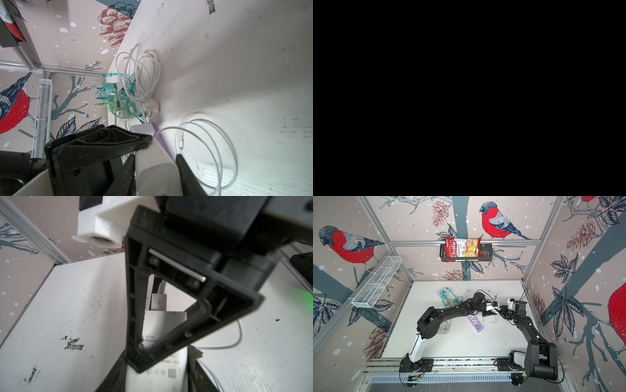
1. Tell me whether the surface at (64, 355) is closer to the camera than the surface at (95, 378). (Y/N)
N
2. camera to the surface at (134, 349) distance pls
0.074m
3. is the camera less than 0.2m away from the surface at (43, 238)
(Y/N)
N
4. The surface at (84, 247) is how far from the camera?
0.462m
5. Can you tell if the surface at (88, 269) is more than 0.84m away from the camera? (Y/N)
N
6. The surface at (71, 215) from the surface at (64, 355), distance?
0.395m
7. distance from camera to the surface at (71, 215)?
0.366m
